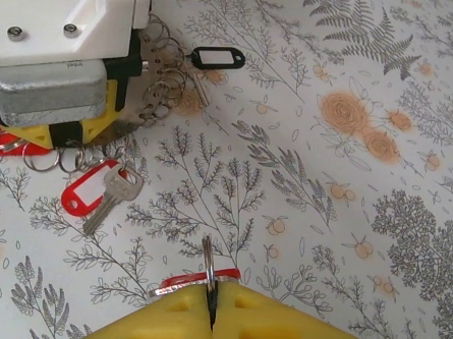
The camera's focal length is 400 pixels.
Q1. Pick the item nearer the photo's right edge: the red tag at (x=81, y=196) or the small black tag at (x=206, y=57)?
A1. The small black tag

Q2. After the wrist spins the camera half a turn around its viewing axis, where would the small black tag at (x=206, y=57) be relative to the red tag at (x=81, y=196): right or left?
A2. Left

Q3. Reading the picture upward from its lower edge, which comes last, the small black tag at (x=206, y=57) or the red tag at (x=81, y=196)?
A3. The small black tag

